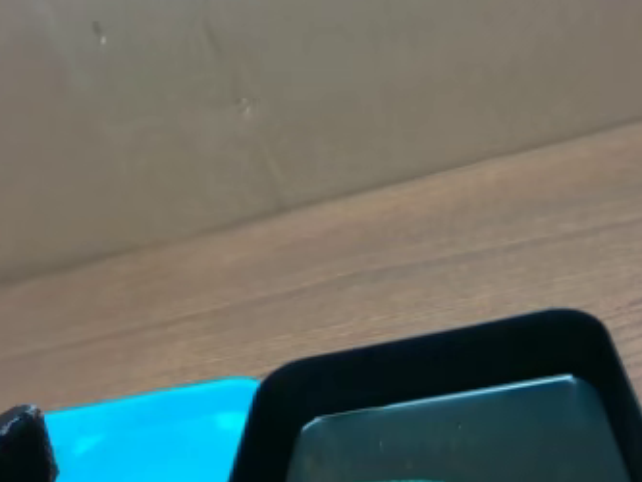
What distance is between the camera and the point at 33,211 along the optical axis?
70.2 centimetres

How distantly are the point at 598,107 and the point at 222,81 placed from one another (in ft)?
1.171

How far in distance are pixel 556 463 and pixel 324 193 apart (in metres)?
0.406

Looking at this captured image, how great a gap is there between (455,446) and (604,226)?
220 mm

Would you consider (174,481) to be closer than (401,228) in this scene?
Yes

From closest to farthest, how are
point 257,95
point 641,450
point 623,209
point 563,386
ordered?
point 641,450 → point 563,386 → point 623,209 → point 257,95

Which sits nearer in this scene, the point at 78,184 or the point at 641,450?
the point at 641,450

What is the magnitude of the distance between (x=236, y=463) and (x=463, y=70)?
0.408 m

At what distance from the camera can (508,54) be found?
1.819 feet

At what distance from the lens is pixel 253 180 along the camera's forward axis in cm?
65.1

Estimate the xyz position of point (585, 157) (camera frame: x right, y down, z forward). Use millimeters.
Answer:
(237, -75, 548)

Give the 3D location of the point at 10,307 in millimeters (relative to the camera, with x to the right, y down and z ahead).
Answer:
(-334, 71, 691)

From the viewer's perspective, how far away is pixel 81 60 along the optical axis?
1.977 ft

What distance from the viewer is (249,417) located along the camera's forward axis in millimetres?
332

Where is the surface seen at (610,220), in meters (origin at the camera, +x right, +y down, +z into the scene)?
(0.212, -0.015, 0.449)

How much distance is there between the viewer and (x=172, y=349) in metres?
0.504

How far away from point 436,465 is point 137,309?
357 mm

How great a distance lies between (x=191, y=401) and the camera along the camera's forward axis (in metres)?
0.416

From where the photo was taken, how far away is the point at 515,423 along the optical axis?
0.317 metres

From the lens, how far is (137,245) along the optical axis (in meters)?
0.711

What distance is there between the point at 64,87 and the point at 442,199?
15.14 inches

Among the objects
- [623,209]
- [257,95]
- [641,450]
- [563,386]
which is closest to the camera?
[641,450]
